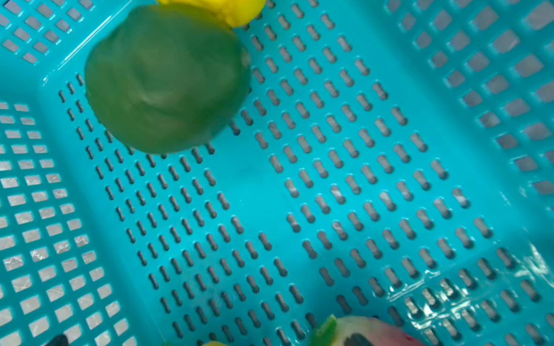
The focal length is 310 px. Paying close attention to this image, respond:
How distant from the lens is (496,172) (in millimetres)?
168

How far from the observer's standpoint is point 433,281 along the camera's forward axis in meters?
0.171

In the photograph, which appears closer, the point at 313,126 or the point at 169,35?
the point at 169,35

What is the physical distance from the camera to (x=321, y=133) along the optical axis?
0.180 metres

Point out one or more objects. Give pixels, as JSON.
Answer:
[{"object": "dark green fruit", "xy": [166, 80]}]

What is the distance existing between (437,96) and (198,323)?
168 mm

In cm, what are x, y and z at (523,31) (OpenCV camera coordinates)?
(7.8, -4.3, 12.4)

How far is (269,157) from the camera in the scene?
18.0cm

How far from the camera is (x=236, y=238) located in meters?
0.179

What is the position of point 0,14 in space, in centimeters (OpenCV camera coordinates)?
(-15.9, -8.6, 15.2)

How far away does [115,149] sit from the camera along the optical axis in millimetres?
188

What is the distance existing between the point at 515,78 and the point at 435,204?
2.42 inches

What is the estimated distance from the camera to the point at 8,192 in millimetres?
142

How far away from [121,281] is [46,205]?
0.062 m

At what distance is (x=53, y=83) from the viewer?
194 mm

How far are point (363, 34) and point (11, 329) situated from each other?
0.216 metres

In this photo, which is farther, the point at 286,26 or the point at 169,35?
the point at 286,26

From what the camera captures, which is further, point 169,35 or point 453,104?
point 453,104
